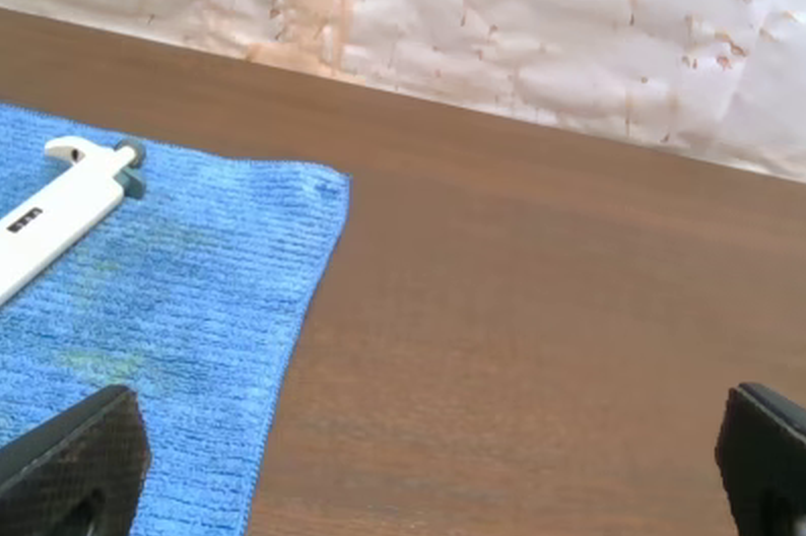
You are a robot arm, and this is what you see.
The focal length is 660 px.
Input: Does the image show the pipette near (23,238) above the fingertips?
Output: Yes.
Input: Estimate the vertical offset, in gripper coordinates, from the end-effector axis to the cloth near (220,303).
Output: It's 0.132 meters down in the gripper's frame.
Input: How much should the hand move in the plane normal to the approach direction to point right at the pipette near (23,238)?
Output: You'd move 0.204 meters left and 0.092 meters down.
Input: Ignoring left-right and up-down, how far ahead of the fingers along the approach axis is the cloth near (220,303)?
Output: Still 0.196 meters.
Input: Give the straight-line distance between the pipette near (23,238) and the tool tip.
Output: About 0.293 meters straight-line.
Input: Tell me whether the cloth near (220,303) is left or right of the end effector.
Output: It's left for the cloth near (220,303).
